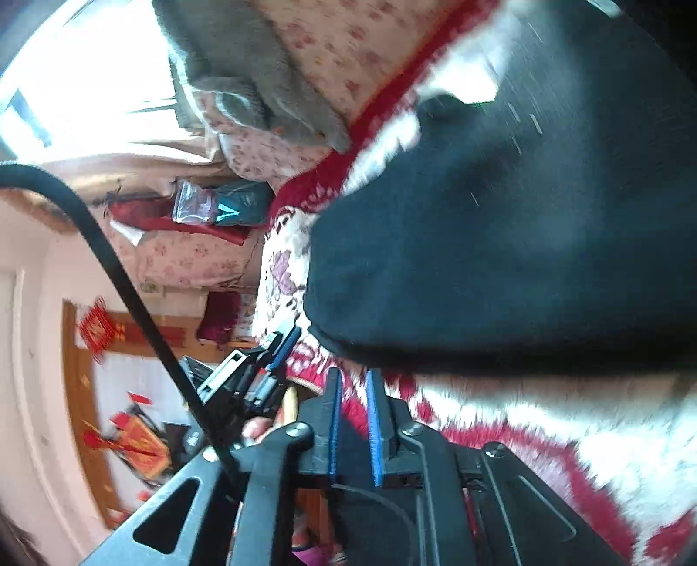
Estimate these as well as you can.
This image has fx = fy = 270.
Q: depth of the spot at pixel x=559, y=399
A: approximately 0.076 m
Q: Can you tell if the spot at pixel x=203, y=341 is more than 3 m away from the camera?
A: no
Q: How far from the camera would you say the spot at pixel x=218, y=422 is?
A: approximately 0.216 m
